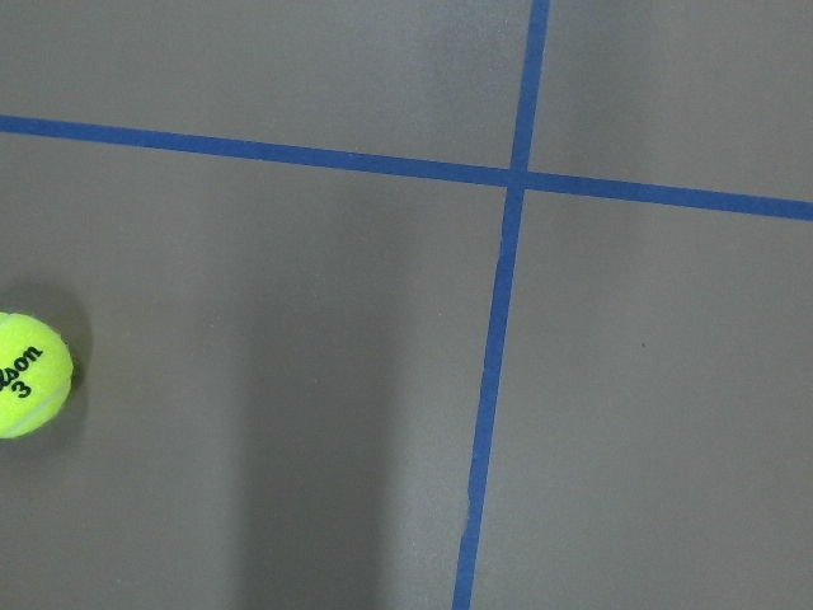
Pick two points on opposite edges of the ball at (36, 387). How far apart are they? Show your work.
Physical span ≈ 5.8 cm
Endpoints: (36, 320), (36, 428)
Span in the image = 428 − 320 = 108 px
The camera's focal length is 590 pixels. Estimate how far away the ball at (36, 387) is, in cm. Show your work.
Distance from the camera = focal length × physical span / span in the image = 590 × 5.8 / 108 = 31.7 cm
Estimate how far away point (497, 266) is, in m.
0.335
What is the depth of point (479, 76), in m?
0.333
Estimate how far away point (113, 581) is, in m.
0.353
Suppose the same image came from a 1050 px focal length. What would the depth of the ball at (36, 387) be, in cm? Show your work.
Distance from the camera = focal length × physical span / span in the image = 1050 × 5.8 / 108 = 56.4 cm
